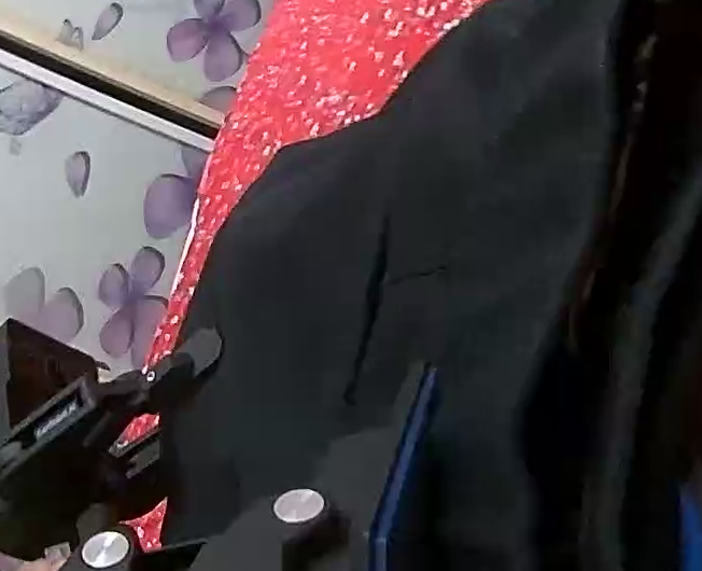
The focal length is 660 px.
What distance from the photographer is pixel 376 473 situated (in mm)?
96

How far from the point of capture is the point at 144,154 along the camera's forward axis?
5.967 feet

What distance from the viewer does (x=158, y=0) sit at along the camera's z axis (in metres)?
1.877

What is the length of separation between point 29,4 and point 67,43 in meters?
0.180

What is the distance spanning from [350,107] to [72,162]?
1.533 meters

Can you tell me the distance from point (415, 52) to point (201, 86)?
67.17 inches

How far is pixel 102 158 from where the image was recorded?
5.785 feet

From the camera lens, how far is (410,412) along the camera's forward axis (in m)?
0.110

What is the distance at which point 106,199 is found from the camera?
1758 mm

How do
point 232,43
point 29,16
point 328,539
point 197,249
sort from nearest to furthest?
1. point 328,539
2. point 197,249
3. point 29,16
4. point 232,43

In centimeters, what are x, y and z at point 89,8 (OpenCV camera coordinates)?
(-82.7, -77.2, 178.0)

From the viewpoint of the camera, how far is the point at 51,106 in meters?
1.709

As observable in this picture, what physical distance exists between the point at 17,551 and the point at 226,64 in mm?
1843

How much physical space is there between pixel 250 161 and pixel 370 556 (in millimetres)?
616

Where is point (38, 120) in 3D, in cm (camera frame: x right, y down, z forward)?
(-89.8, -41.6, 168.9)

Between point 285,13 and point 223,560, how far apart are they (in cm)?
82.8

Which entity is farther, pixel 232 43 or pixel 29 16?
pixel 232 43

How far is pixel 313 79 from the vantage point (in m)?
0.551

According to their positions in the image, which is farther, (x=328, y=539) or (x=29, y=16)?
(x=29, y=16)

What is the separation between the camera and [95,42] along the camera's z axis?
70.08 inches

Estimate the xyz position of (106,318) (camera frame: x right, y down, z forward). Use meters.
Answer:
(-0.662, 0.097, 1.711)

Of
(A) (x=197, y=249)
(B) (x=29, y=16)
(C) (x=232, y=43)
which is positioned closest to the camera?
(A) (x=197, y=249)
